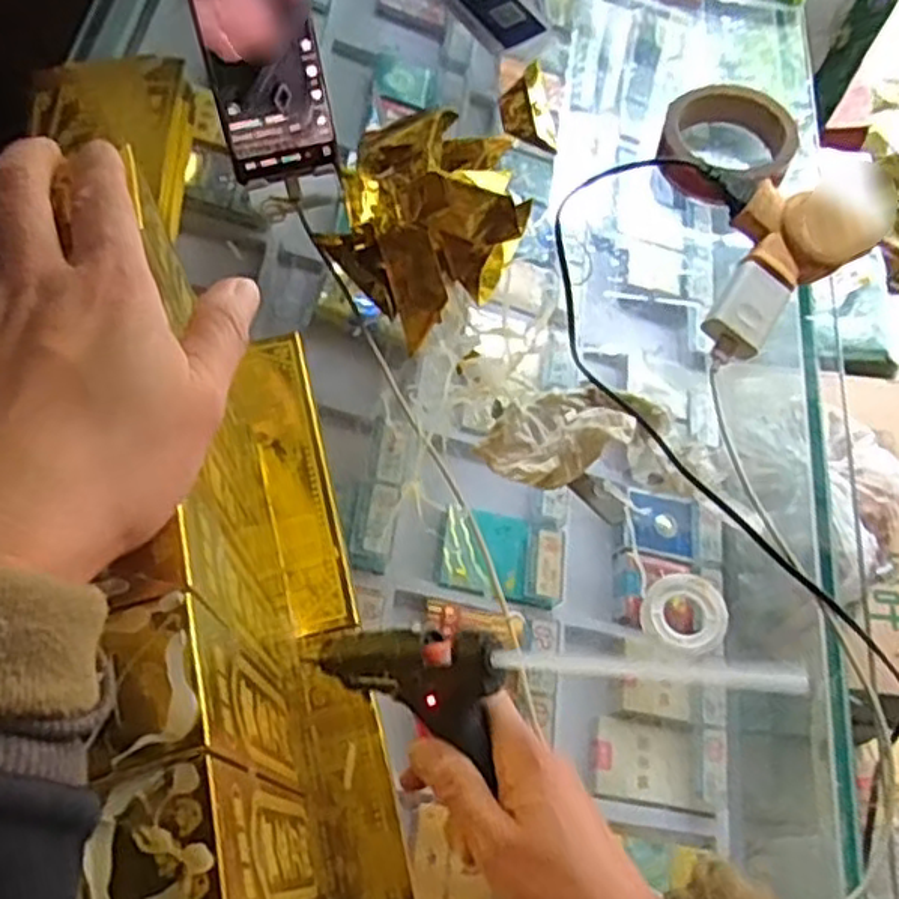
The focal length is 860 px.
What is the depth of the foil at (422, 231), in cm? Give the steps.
Endpoints: (351, 281), (512, 143)
True size ≈ 15.1 cm
Apparent size = √((512 - 351)² + (281 - 143)²) = 212 px
Depth = focal length × true size / apparent size = 860 × 15.1 / 212 = 61.3 cm
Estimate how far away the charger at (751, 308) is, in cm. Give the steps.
Endpoints: (770, 273), (721, 353)
True size ≈ 6.3 cm
Apparent size = √((770 - 721)² + (353 - 273)²) = 94 px
Depth = focal length × true size / apparent size = 860 × 6.3 / 94 = 57.6 cm
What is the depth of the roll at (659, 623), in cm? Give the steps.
Endpoints: (640, 614), (728, 614)
True size ≈ 5.2 cm
Apparent size = 728 - 640 = 88 px
Depth = focal length × true size / apparent size = 860 × 5.2 / 88 = 50.8 cm
